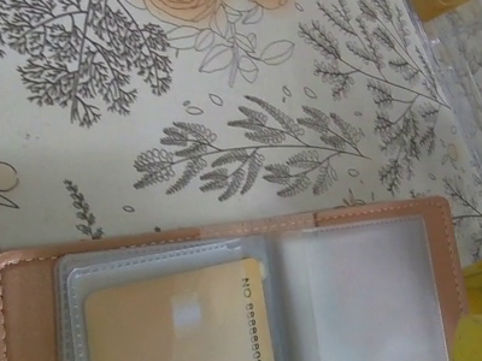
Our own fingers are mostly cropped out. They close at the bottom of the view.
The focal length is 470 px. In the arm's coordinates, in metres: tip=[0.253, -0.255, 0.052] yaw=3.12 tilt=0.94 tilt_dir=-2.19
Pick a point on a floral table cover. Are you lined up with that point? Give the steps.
Floral table cover: at (74, 60)
Where the gripper would land if it went straight down: (167, 340)
Offset right in the image ≈ -0.022 m
Offset up in the image ≈ 0.073 m
Image right, in the arm's axes = (cos(yaw), sin(yaw)) = (cos(3.12), sin(3.12)) = (-1.000, 0.022)
Image up, in the arm's axes = (-sin(yaw), cos(yaw)) = (-0.022, -1.000)
Move = offset right × image right + offset up × image up = -0.022 × (-1.000, 0.022) + 0.073 × (-0.022, -1.000) = (0.020, -0.073) m
Goal = tip + move = (0.253, -0.255) + (0.020, -0.073) = (0.273, -0.328) m
Distance to move = √(0.020² + (-0.073)²) = 0.076 m
Lined up (within 0.02 m)? 0.076 ≥ 0.02, so no
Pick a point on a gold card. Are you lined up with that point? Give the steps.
Gold card: at (181, 349)
Where the gripper would land if it went straight down: (167, 340)
Offset right in the image ≈ 0.003 m
Offset up in the image ≈ -0.003 m
Image right, in the arm's axes = (cos(yaw), sin(yaw)) = (cos(3.12), sin(3.12)) = (-1.000, 0.022)
Image up, in the arm's axes = (-sin(yaw), cos(yaw)) = (-0.022, -1.000)
Move = offset right × image right + offset up × image up = 0.003 × (-1.000, 0.022) + (-0.003) × (-0.022, -1.000) = (-0.003, 0.003) m
Goal = tip + move = (0.253, -0.255) + (-0.003, 0.003) = (0.250, -0.252) m
Distance to move = √((-0.003)² + 0.003²) = 0.004 m
Lined up (within 0.02 m)? 0.004 < 0.02, so yes
